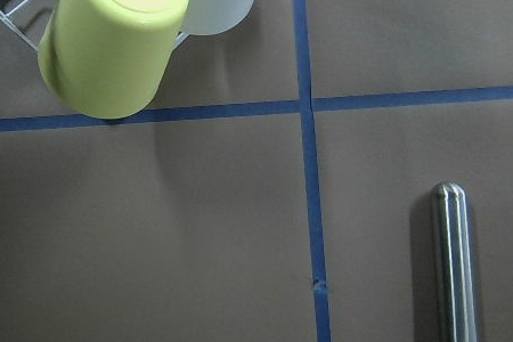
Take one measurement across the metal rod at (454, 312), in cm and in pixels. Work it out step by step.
Physical size ≈ 2.6 cm
Edges: (440, 313), (478, 311)
Apparent size = √((478 - 440)² + (313 - 311)²) = 38 px
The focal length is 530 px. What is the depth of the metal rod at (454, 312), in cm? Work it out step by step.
Distance from the camera = focal length · physical size / apparent size = 530 · 2.6 / 38 = 36.3 cm
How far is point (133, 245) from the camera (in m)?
0.40
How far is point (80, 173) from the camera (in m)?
0.40
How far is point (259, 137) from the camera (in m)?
0.40
